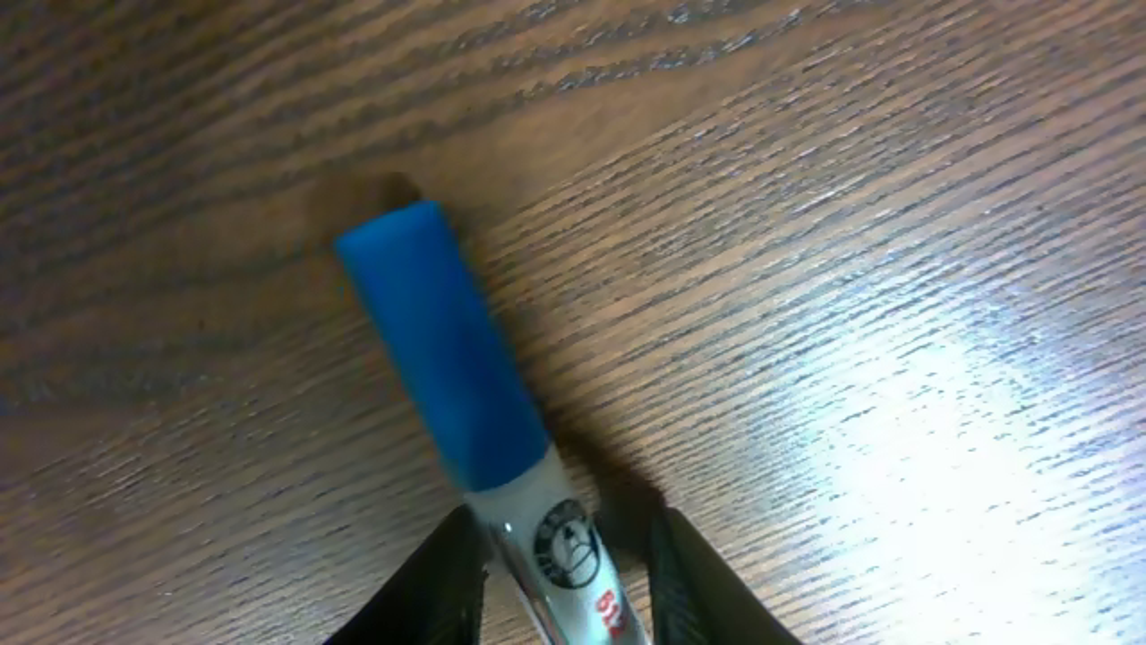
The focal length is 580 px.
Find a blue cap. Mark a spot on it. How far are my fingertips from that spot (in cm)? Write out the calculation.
Where the fingertips would meet: at (566, 534), depth ≈ 9.5 cm
Blue cap: at (400, 253), depth ≈ 7.4 cm
Ahead = object depth - fingertip depth = 7.4 - 9.5 = -2.1 cm
Right of the fingertips ≈ -2.1 cm
Down from the fingertips ≈ -4.3 cm
Distance = sqrt(ahead^2 + right^2 + down^2) = sqrt((-2.1)^2 + (-2.1)^2 + (-4.3)^2) = 5.2 cm
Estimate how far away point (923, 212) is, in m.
0.084
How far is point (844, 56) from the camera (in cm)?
7.9
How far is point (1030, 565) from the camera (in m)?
0.097
